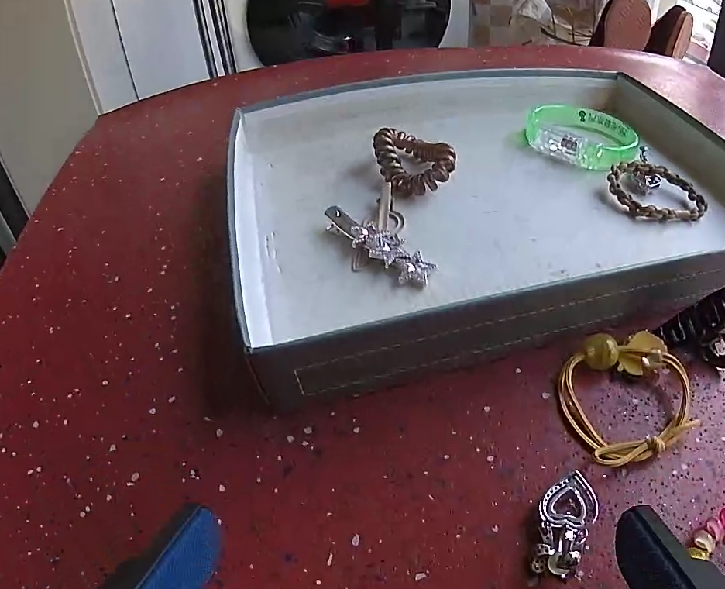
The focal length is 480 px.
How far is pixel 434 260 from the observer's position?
0.207 metres

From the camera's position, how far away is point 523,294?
145mm

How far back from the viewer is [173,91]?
1.501 feet

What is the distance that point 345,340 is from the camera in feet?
0.464

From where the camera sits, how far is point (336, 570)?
123mm

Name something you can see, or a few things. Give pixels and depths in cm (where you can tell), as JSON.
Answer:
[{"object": "braided bracelet", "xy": [657, 194]}, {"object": "star hair clip", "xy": [384, 244], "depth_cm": 20.6}, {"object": "silver heart clip", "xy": [562, 523], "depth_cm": 11.7}, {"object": "brown coil tie", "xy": [412, 162]}, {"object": "yellow cord tie", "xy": [626, 395]}, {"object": "green bangle", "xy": [582, 131]}]

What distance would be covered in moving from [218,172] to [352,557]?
0.254 meters

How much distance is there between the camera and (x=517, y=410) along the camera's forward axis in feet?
0.508

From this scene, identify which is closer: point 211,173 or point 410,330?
point 410,330

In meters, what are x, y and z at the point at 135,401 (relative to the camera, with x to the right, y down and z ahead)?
(-0.094, 0.040, 0.177)

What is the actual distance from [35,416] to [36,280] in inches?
4.47

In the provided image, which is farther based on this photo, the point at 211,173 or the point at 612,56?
the point at 612,56

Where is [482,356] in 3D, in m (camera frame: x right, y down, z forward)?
(0.043, 0.021, 0.164)

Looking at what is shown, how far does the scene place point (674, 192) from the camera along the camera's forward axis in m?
0.239

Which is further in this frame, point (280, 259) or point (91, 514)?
point (280, 259)

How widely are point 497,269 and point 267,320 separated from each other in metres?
0.099

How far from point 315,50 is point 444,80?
0.942 m

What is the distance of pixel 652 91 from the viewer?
0.284 metres
